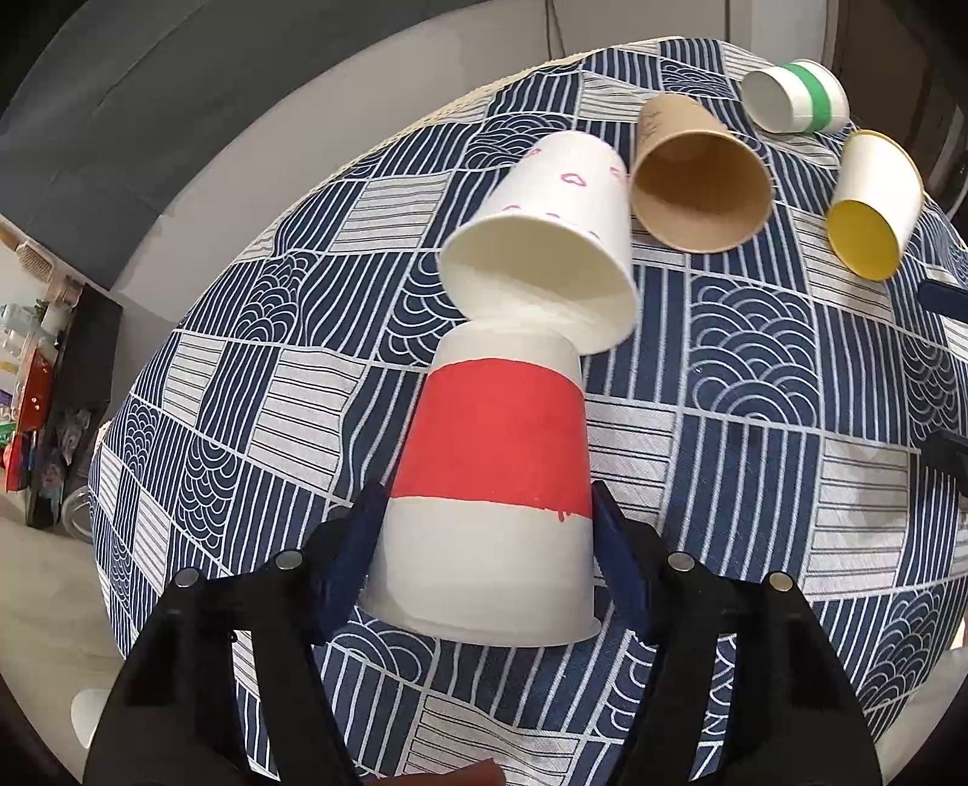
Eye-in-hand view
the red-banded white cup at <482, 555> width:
5.3 centimeters
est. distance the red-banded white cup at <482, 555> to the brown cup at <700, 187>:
21.6 centimeters
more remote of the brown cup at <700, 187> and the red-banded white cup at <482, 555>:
the brown cup
